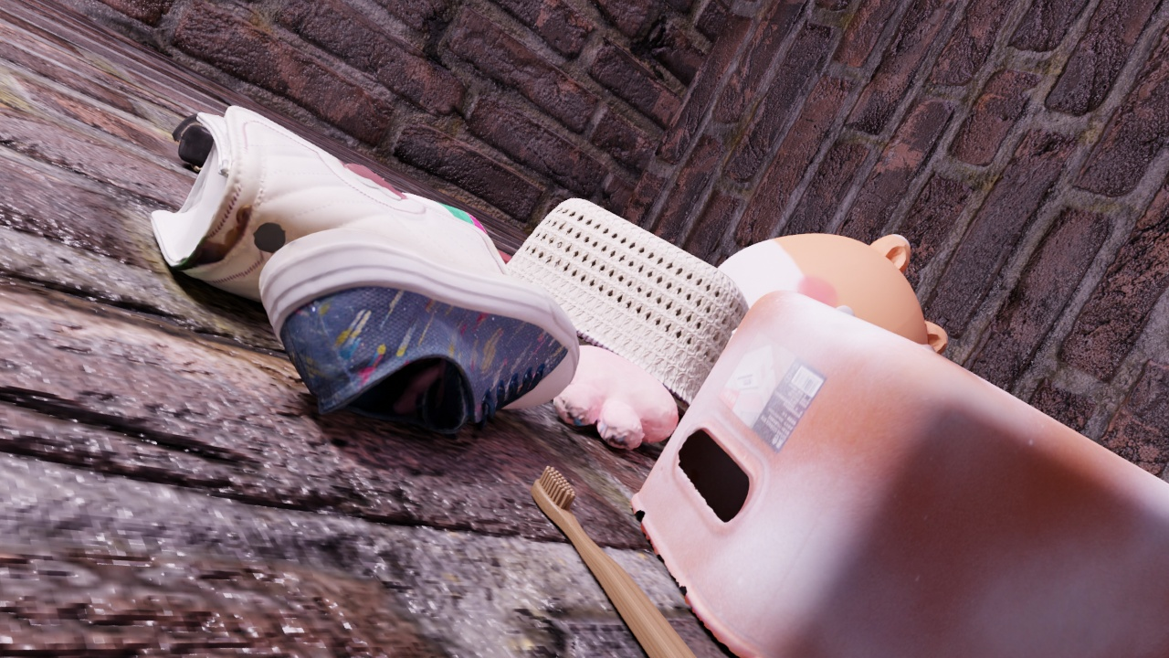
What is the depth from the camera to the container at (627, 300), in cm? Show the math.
Edges: (533, 230), (724, 348)
Physical span parallel to the image plane: about 21.1 cm
Span in the image = sqrt((724 - 533)^2 + (348 - 230)^2) = 225 px
Focal length: about 840 px
Depth = focal length * physical span / span in the image = 840 * 21.1 / 225 = 78.8 cm
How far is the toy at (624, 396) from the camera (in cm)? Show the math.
Edges: (573, 376), (676, 427)
Physical span parallel to the image plane: about 8.6 cm
Span in the image = sqrt((676 - 573)^2 + (427 - 376)^2) = 115 px
Depth = focal length * physical span / span in the image = 840 * 8.6 / 115 = 62.8 cm
